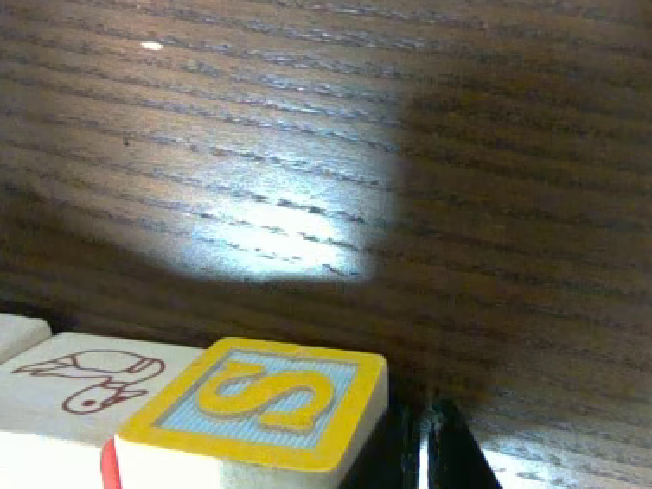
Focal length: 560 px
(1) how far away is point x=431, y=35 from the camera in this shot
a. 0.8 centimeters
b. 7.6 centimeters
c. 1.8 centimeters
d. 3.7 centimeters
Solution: b
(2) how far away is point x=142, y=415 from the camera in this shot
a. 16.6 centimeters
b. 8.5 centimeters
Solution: b
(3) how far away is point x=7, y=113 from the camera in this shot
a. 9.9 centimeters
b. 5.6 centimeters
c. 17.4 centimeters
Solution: a
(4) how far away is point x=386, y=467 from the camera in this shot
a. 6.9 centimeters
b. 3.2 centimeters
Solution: a
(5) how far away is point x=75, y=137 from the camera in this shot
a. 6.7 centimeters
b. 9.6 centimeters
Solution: b
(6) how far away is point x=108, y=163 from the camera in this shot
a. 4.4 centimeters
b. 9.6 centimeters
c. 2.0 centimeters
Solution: b
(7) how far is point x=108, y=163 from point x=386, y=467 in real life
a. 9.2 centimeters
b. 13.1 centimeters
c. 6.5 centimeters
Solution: c
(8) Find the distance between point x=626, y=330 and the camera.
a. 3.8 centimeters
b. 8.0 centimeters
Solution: b
